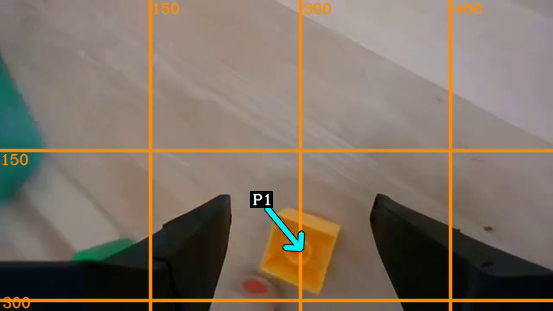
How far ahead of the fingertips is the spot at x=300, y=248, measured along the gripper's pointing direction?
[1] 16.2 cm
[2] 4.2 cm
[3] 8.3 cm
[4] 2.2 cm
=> 4
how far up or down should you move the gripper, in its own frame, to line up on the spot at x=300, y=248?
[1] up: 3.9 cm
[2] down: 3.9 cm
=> 2
